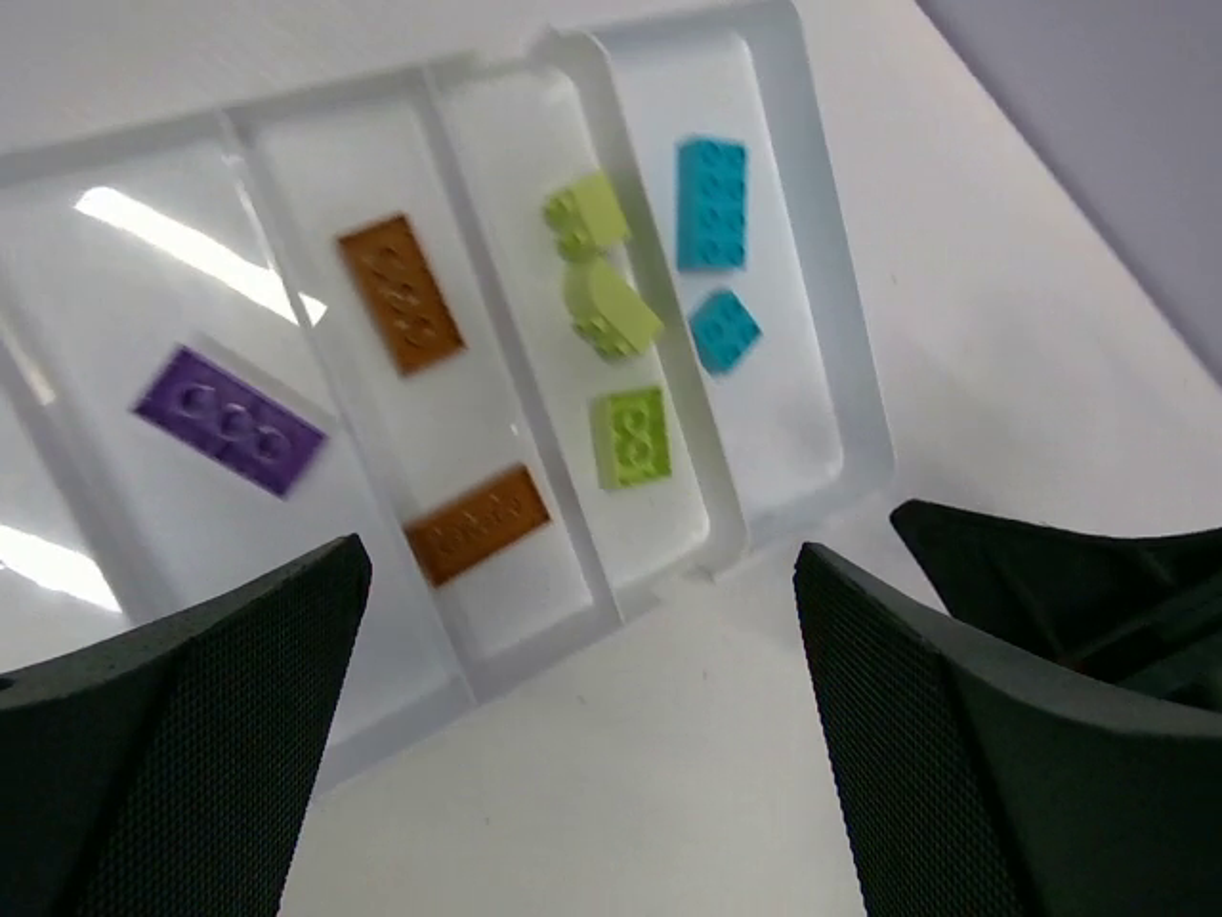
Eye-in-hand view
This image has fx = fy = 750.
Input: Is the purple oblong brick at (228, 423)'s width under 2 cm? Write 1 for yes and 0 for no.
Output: 0
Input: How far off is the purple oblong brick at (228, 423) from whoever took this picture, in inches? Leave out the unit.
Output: 11.4
